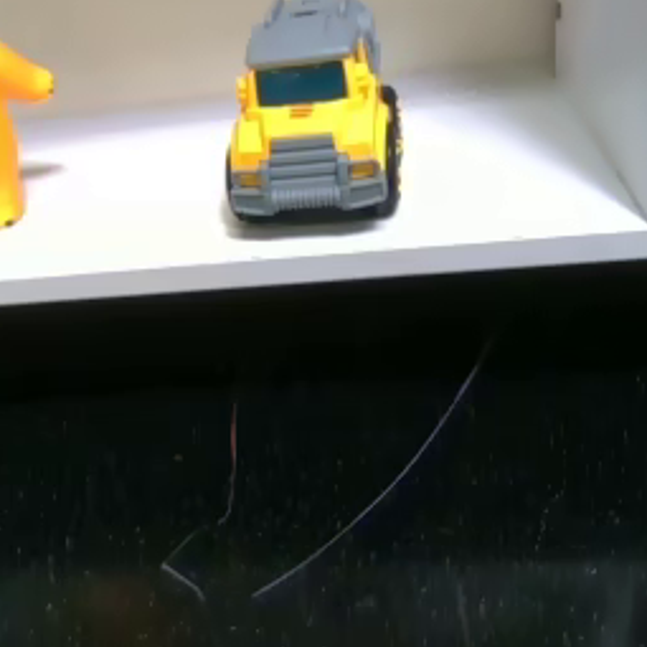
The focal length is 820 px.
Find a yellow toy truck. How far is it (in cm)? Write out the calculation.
Pixel: (315, 150)
Endpoints: (239, 105), (397, 105)
Size in pixels = 397 − 239 = 158 px
True size ≈ 5.8 cm
Distance = focal length × true size / size in pixels = 820 × 5.8 / 158 = 30.1 cm
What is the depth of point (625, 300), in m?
0.40
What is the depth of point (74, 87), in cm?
48.0
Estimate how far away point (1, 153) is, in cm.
35.2
